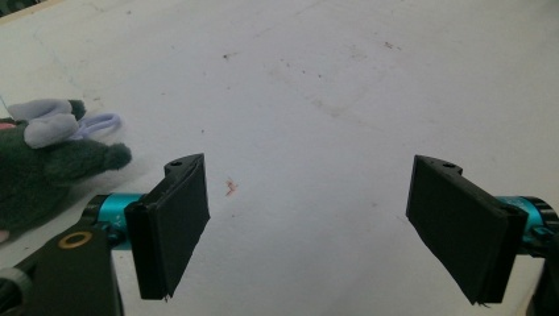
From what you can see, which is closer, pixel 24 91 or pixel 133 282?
pixel 133 282

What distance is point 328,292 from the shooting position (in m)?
0.141

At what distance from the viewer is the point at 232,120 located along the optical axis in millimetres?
212

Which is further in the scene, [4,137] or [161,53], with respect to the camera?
[161,53]

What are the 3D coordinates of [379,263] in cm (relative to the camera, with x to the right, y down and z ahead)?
(5.1, 5.5, 14.7)

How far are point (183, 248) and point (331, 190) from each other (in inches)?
4.31

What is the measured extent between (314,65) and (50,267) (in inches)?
8.86

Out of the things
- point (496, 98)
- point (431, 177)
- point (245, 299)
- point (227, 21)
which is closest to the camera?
point (431, 177)

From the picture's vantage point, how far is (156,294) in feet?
0.231

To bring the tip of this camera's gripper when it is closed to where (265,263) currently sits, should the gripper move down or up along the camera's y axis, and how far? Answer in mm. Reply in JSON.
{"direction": "down", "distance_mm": 49}

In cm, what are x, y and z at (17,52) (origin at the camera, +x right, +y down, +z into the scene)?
(-26.6, -10.8, 28.9)

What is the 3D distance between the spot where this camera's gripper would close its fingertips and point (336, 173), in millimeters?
72

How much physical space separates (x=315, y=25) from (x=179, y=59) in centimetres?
13.3

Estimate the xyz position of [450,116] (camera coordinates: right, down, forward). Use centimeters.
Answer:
(12.0, -2.9, 20.1)

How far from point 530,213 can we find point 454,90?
17.2cm

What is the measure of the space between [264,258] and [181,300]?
0.151 ft

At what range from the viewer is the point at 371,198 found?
6.66 inches

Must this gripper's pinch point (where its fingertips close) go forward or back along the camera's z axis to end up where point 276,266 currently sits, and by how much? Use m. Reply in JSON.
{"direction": "forward", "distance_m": 0.036}

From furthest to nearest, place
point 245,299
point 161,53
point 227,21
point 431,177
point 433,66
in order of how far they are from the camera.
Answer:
point 227,21
point 161,53
point 433,66
point 245,299
point 431,177

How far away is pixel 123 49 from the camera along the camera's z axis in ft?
0.910

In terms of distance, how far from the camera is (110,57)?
0.889ft

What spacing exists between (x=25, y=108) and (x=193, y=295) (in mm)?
146

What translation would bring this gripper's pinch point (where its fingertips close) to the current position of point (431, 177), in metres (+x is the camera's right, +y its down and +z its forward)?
(0.039, -0.001, -0.022)

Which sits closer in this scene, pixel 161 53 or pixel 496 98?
pixel 496 98

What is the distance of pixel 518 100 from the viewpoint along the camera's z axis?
0.205 m

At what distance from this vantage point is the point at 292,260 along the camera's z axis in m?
0.151

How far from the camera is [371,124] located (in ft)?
0.661
